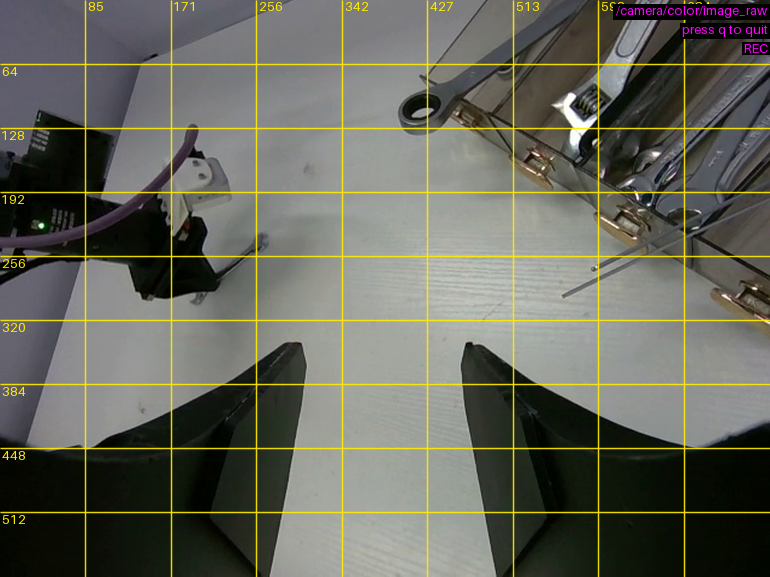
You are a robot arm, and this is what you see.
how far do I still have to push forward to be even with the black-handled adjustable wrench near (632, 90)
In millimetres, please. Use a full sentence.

The axial distance from the jaws to the black-handled adjustable wrench near (632, 90) is 229 mm.

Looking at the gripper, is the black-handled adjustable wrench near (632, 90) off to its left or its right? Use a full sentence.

The black-handled adjustable wrench near (632, 90) is positioned to the gripper's right.

